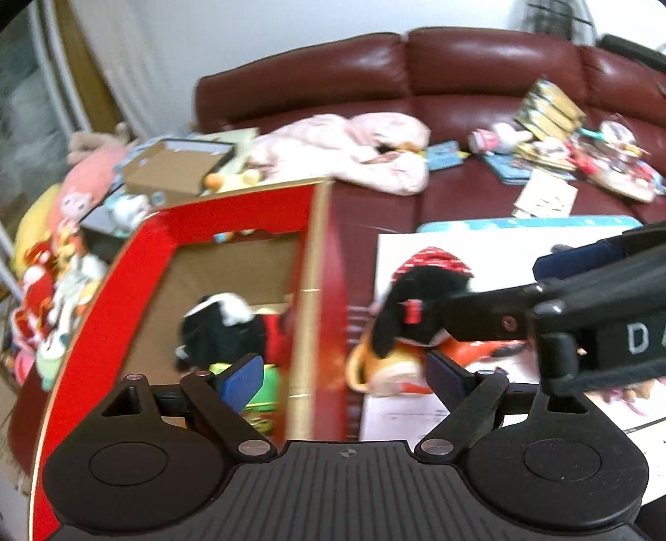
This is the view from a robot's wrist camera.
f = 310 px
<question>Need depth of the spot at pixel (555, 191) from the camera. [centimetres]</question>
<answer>64.4 centimetres from the camera.</answer>
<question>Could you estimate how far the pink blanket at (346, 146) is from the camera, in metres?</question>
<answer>I'd estimate 0.909 metres.</answer>
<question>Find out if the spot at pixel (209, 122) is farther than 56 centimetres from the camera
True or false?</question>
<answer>True.</answer>
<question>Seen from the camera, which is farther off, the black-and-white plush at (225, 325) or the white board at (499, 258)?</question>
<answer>The more distant is the white board.</answer>
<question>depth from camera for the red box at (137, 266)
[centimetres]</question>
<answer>34.5 centimetres.</answer>
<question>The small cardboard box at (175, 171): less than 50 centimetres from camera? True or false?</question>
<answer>False.</answer>
